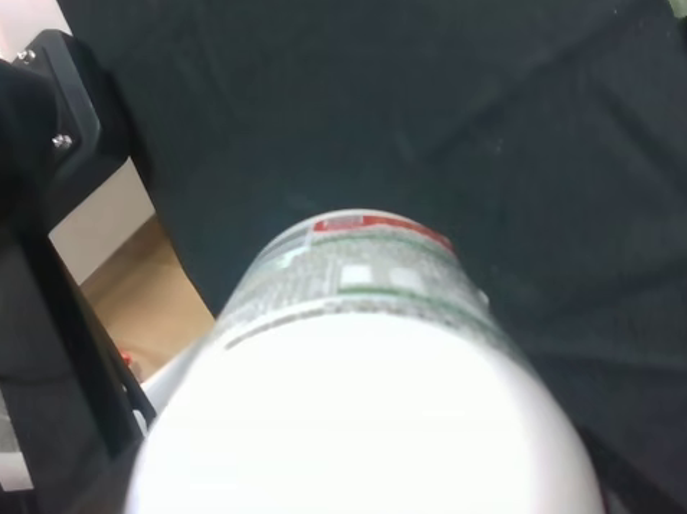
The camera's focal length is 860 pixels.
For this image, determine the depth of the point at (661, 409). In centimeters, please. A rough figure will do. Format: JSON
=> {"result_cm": 36}
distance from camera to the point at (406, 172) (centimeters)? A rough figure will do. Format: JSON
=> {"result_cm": 42}
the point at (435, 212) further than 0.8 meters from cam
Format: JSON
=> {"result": false}
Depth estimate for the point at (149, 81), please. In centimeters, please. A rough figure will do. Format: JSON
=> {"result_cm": 50}
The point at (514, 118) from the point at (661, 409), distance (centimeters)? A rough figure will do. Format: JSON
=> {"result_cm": 14}
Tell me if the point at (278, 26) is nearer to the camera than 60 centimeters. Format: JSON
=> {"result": true}
